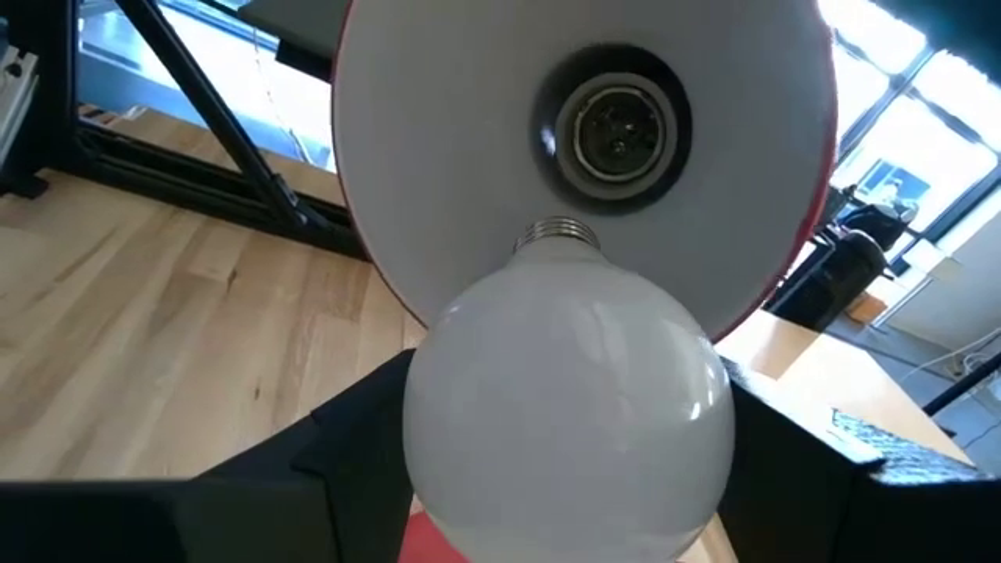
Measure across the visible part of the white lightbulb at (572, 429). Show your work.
True size ~ 5.1 cm
Edges: (438, 318), (697, 533)
Size in the image = sqrt((697 - 438)**2 + (533 - 318)**2) = 337 px
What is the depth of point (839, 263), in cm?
129.8
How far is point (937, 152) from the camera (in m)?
3.77
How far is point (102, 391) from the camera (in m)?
0.35
